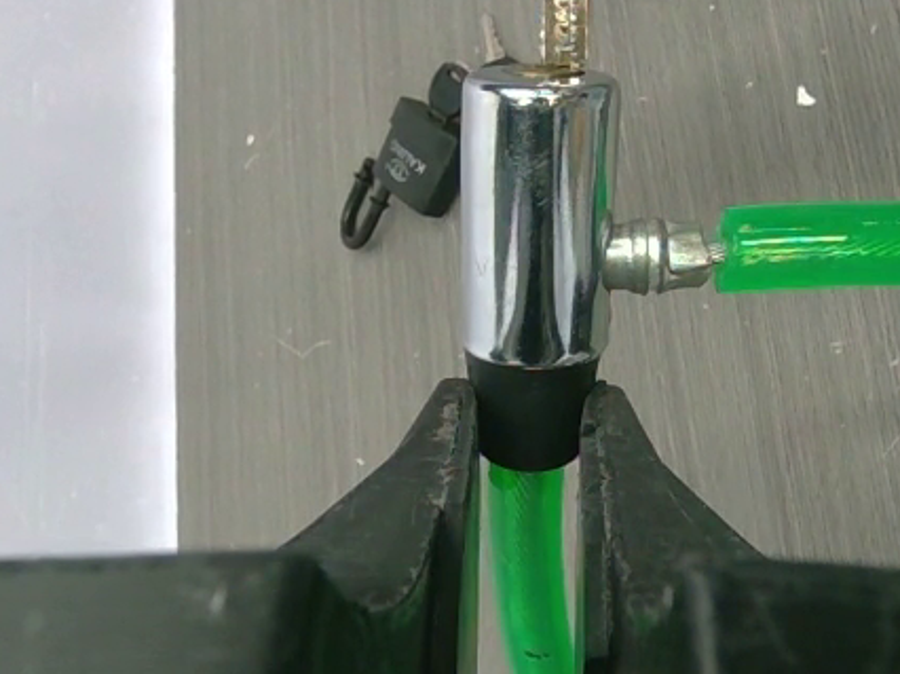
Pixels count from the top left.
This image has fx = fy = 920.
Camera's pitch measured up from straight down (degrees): 46 degrees
